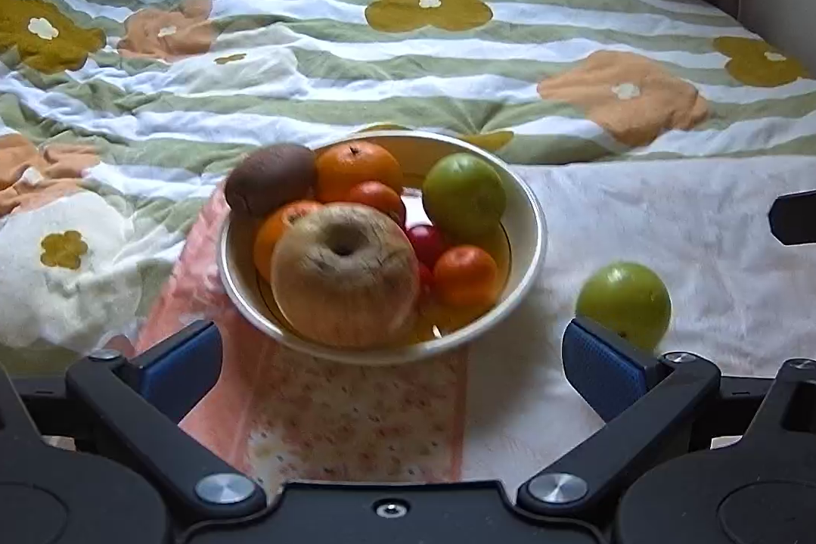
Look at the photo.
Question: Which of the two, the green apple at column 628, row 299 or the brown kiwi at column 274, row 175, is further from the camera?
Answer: That's the brown kiwi.

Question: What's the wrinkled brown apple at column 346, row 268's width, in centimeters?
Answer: I'd estimate 7.0 centimeters.

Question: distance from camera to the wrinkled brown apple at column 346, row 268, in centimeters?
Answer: 25.5 centimeters or so.

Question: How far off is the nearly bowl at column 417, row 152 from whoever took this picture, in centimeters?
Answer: Approximately 41.6 centimeters.

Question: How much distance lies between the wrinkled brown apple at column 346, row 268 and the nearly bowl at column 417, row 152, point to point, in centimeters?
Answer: It comes to 17.8 centimeters.

